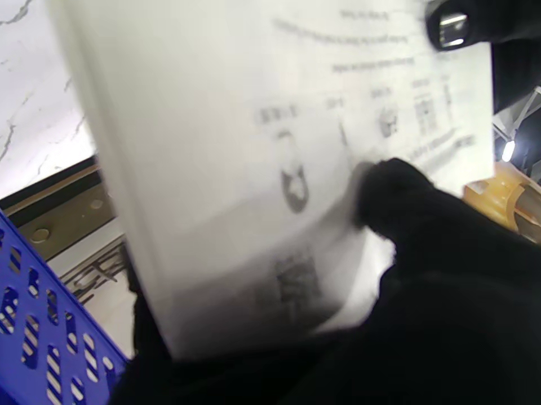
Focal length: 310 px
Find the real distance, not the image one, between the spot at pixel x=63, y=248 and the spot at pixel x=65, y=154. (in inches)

5.5

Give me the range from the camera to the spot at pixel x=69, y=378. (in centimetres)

17.2

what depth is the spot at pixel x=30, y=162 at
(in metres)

0.322

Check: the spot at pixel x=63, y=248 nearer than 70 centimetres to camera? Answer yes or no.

yes

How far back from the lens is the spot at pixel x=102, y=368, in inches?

8.0

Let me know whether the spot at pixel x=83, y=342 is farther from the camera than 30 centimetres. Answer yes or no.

no

